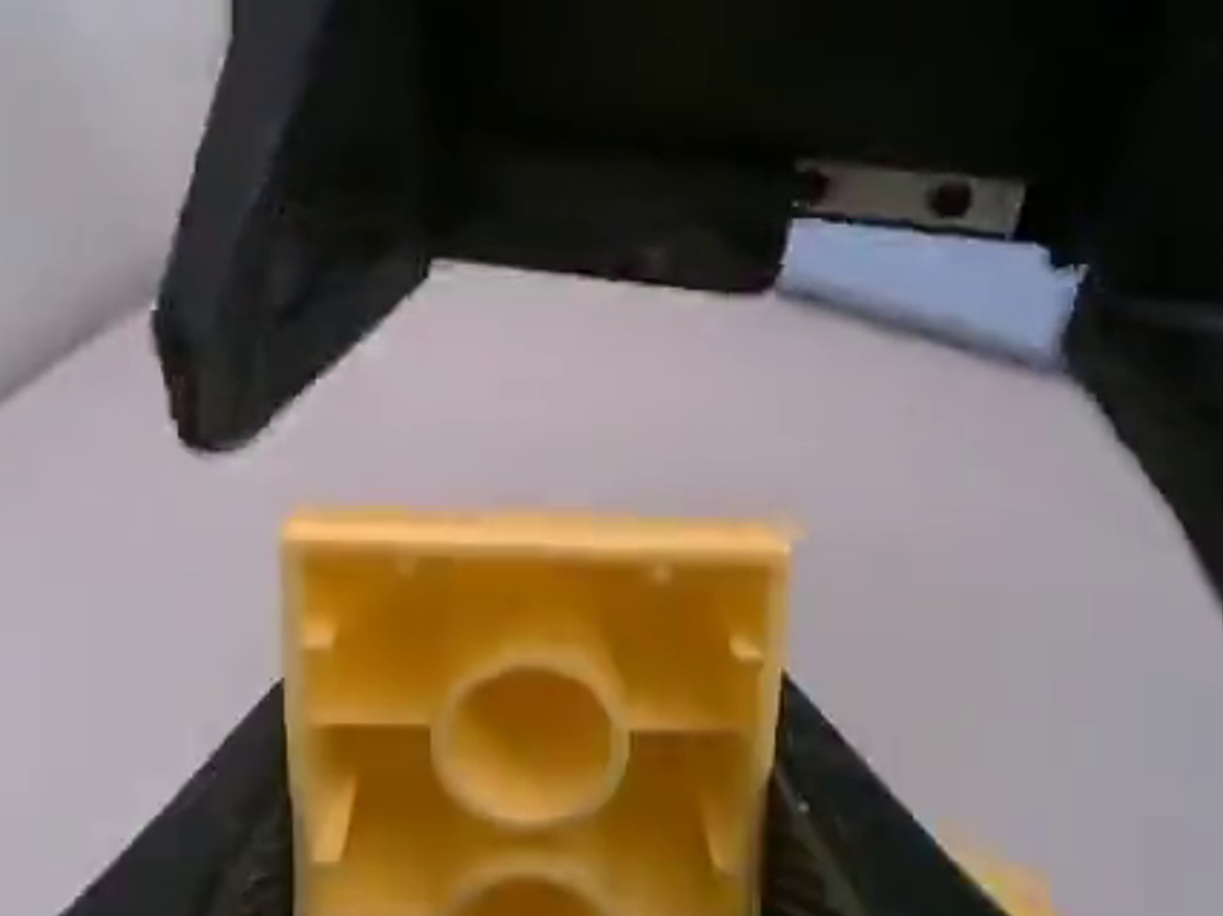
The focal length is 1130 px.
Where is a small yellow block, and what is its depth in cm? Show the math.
Pixel: (535, 699)
Opposite edges: (291, 755), (770, 755)
Apparent size = 770 - 291 = 479 px
True size ≈ 3.2 cm
Depth = focal length * true size / apparent size = 1130 * 3.2 / 479 = 7.5 cm
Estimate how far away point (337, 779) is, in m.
0.071
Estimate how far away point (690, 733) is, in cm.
7.0
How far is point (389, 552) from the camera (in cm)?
6.8
